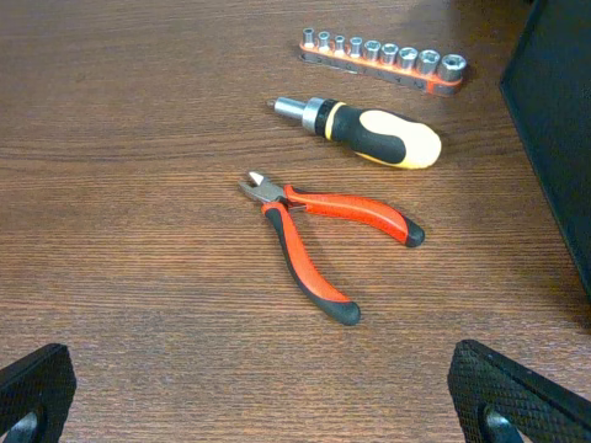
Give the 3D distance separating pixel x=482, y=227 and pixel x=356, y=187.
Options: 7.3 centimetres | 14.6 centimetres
7.3 centimetres
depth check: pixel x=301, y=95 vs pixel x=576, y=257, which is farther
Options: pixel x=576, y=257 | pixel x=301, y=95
pixel x=301, y=95
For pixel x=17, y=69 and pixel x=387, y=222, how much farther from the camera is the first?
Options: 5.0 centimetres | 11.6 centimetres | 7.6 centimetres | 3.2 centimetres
11.6 centimetres
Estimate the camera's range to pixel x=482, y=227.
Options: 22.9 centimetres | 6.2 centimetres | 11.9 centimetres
22.9 centimetres
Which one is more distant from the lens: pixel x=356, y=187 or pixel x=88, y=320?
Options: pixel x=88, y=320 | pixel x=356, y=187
pixel x=356, y=187
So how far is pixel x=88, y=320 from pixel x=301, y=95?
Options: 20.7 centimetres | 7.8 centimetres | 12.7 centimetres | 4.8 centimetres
20.7 centimetres
